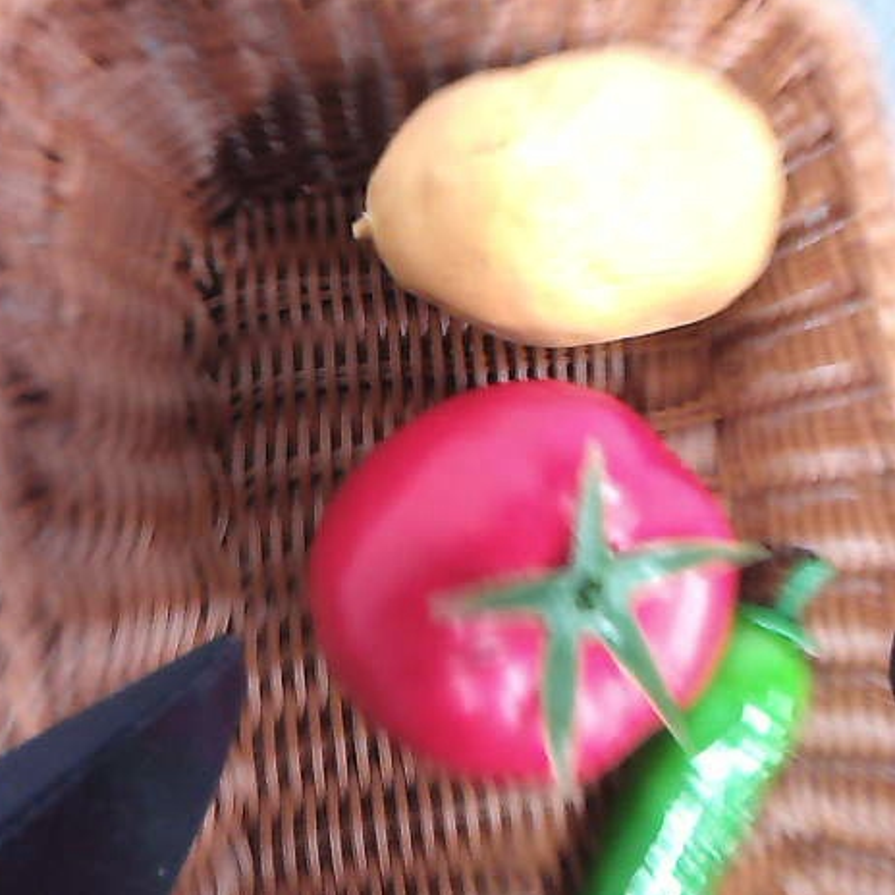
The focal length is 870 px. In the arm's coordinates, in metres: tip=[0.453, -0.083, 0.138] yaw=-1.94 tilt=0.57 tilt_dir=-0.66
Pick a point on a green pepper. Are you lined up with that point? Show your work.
Green pepper: at (712, 762)
Going straight down, the gripper lands at: (549, 646)
Offset right in the picture ≈ 0.043 m
Offset up in the picture ≈ -0.027 m
Picture right, in the arm's axes = (cos(yaw), sin(yaw)) = (cos(-1.94), sin(-1.94)) = (-0.361, -0.933)
Picture up, in the arm's axes = (-sin(yaw), cos(yaw)) = (0.933, -0.361)
Move = offset right × picture right + offset up × picture up = 0.043 × (-0.361, -0.933) + (-0.027) × (0.933, -0.361) = (-0.041, -0.030) m
Goal = tip + move = (0.453, -0.083) + (-0.041, -0.030) = (0.412, -0.113) m
Length of the move = √((-0.041)² + (-0.030)²) = 0.051 m
Lined up (within 0.02 m)? 0.051 ≥ 0.02, so no
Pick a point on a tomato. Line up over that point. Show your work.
Tomato: at (510, 581)
Going straight down, the gripper lands at: (549, 646)
Offset right in the picture ≈ -0.007 m
Offset up in the picture ≈ 0.011 m
Picture right, in the arm's axes = (cos(yaw), sin(yaw)) = (cos(-1.94), sin(-1.94)) = (-0.361, -0.933)
Picture up, in the arm's axes = (-sin(yaw), cos(yaw)) = (0.933, -0.361)
Move = offset right × picture right + offset up × picture up = -0.007 × (-0.361, -0.933) + 0.011 × (0.933, -0.361) = (0.013, 0.003) m
Goal = tip + move = (0.453, -0.083) + (0.013, 0.003) = (0.466, -0.080) m
Length of the move = √(0.013² + 0.003²) = 0.013 m
Lined up before the move (within 0.02 m)? 0.013 < 0.02, so yes
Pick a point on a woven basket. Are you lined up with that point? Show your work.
Woven basket: at (116, 367)
Going straight down, the gripper lands at: (549, 646)
Offset right in the picture ≈ -0.086 m
Offset up in the picture ≈ 0.057 m
Picture right, in the arm's axes = (cos(yaw), sin(yaw)) = (cos(-1.94), sin(-1.94)) = (-0.361, -0.933)
Picture up, in the arm's axes = (-sin(yaw), cos(yaw)) = (0.933, -0.361)
Move = offset right × picture right + offset up × picture up = -0.086 × (-0.361, -0.933) + 0.057 × (0.933, -0.361) = (0.084, 0.060) m
Goal = tip + move = (0.453, -0.083) + (0.084, 0.060) = (0.537, -0.023) m
Length of the move = √(0.084² + 0.060²) = 0.103 m
Lined up (within 0.02 m)? 0.103 ≥ 0.02, so no
